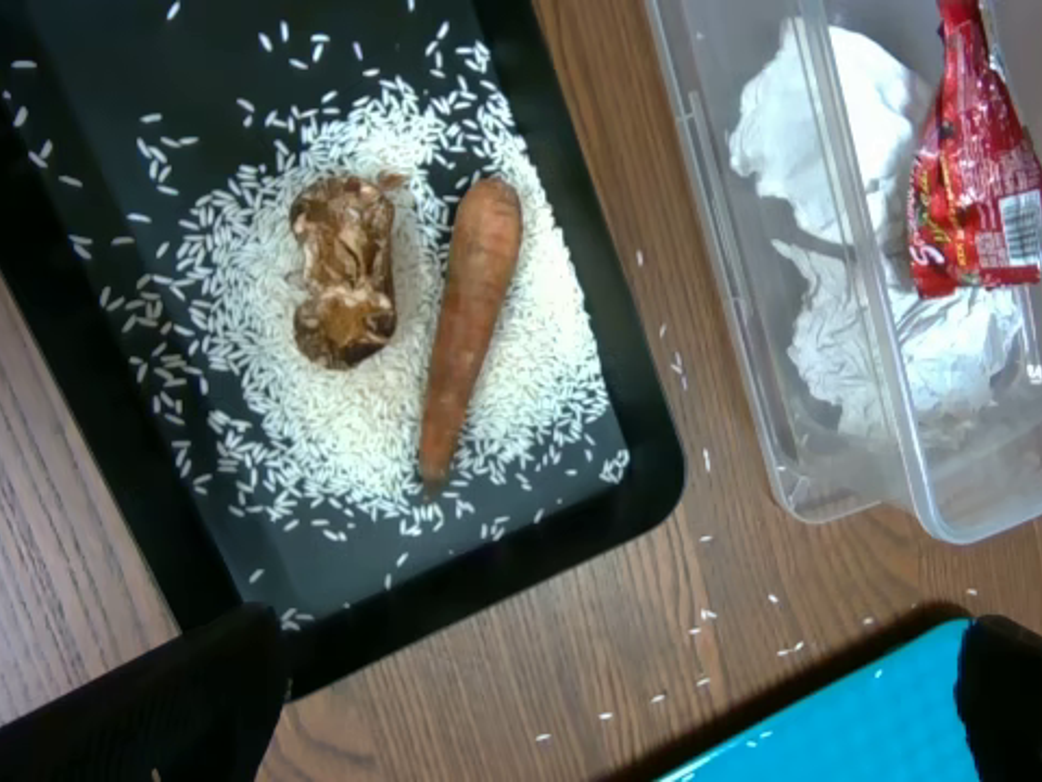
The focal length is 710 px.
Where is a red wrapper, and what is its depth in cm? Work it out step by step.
Location: (977, 196)
Endpoints: (919, 148), (1032, 148)
Size in the image = 1032 − 919 = 113 px
Physical size ≈ 4.9 cm
Distance from the camera = focal length × physical size / size in the image = 710 × 4.9 / 113 = 30.8 cm
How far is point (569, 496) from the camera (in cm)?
31.1
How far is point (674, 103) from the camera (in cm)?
31.0
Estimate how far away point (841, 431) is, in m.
0.341
